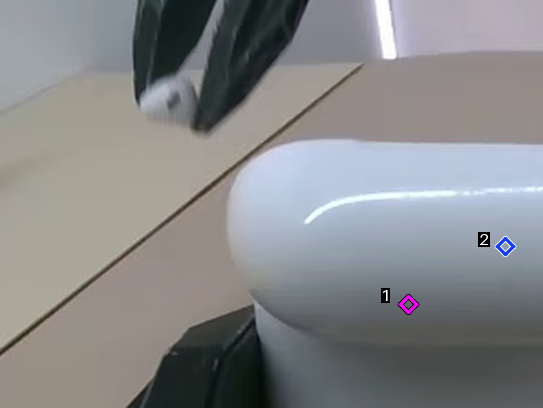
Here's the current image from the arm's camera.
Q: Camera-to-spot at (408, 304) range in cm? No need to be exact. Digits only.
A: 7
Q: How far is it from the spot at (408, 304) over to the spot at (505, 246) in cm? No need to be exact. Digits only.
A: 1
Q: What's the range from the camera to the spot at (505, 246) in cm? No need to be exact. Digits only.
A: 7
